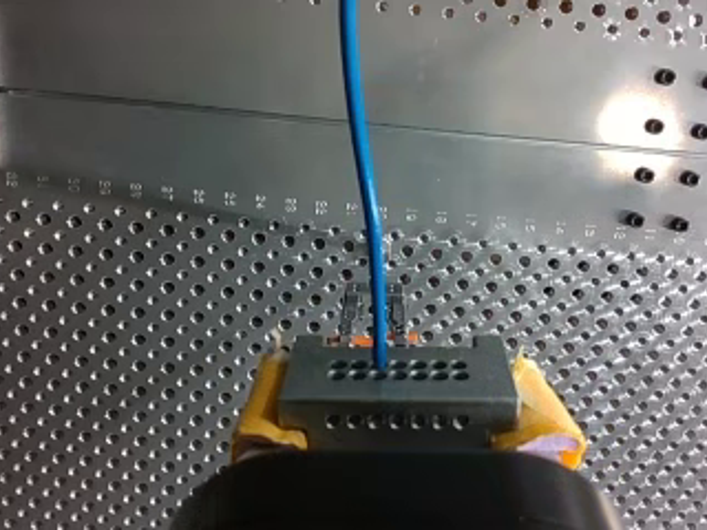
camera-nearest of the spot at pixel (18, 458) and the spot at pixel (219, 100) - the spot at pixel (219, 100)
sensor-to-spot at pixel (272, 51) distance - 41.5cm
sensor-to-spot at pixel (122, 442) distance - 49.5cm
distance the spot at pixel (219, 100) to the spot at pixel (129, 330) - 17.1cm
